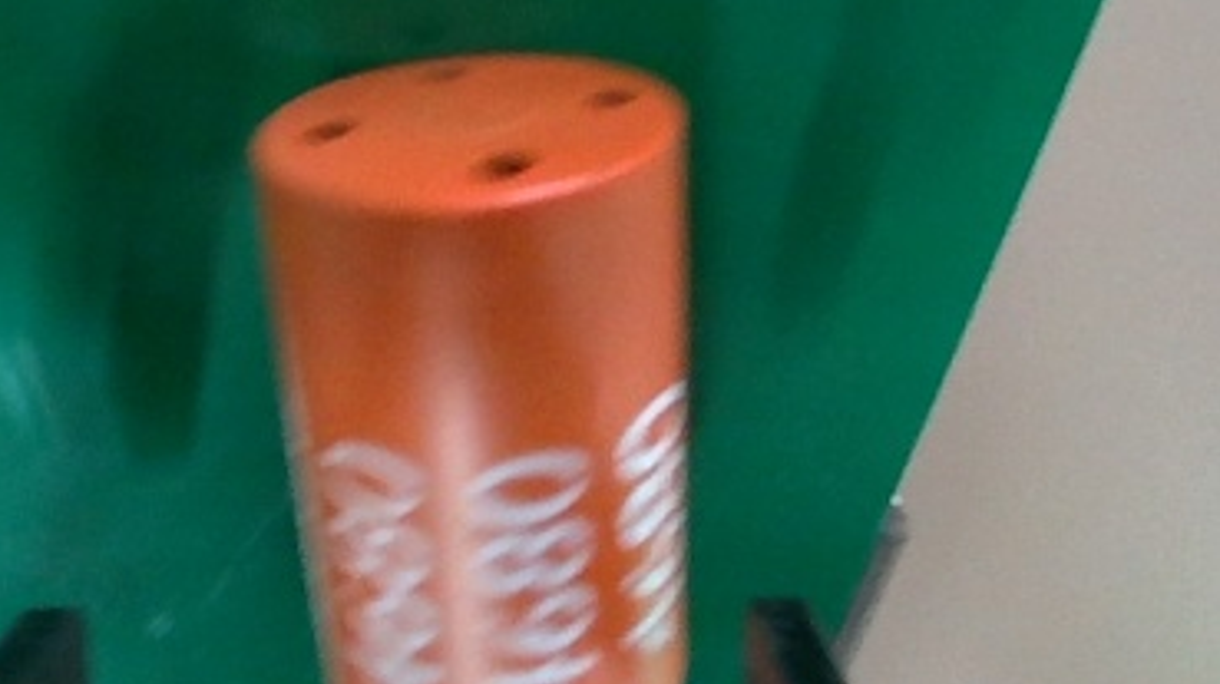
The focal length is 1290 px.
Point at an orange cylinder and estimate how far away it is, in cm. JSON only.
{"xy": [474, 213], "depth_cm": 12.0}
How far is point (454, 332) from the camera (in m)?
0.125
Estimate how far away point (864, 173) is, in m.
0.166
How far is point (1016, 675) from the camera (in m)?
0.316
